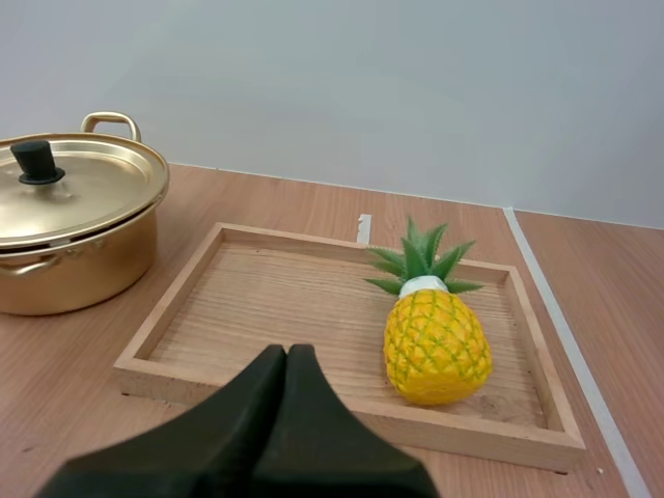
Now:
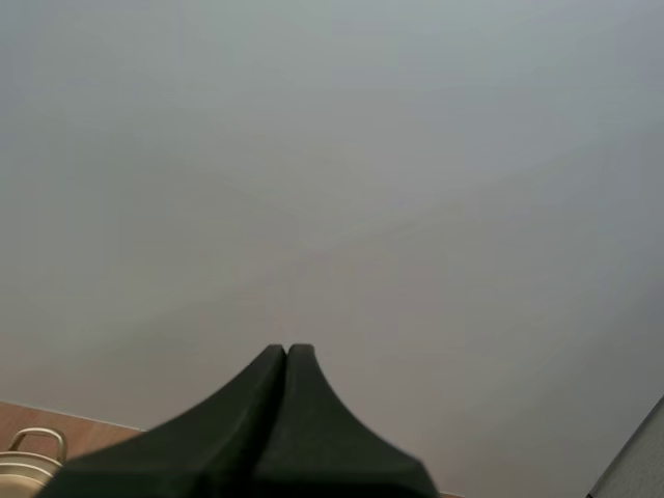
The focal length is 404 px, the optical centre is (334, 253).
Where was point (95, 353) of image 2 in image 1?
[156, 64]
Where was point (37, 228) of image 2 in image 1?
out of view
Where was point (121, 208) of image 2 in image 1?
out of view
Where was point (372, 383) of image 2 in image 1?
[489, 55]
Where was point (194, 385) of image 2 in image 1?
[270, 94]
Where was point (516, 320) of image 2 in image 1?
out of view
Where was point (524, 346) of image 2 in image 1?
out of view
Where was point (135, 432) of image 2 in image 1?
[213, 170]
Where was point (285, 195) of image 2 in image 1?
out of view
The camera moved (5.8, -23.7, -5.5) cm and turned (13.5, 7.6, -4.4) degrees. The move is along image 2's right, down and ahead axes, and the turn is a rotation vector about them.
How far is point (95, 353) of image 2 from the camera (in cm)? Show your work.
Match in image 1: (156, 64)
Lens distortion: small
Without the rotation = (156, 64) rotated by (-13.5, -7.6, 4.4) degrees = (118, 148)
Parallax in y = 148 − 353 = -205 px
Pixels from centre = 148 − 253 = -105 px
Depth = (focal length × move down − pixels from centre × move ahead) / parallax = (404 × (-23.7) − (-105) × (-5.5)) / (-205) = (-9574.8 − 577.5) / (-205) = -10152.3 / (-205) = 49.5 cm
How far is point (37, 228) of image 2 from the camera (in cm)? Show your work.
Match in image 1: out of view, so can't triangulate
Depth by eye ≈ 42.4 cm
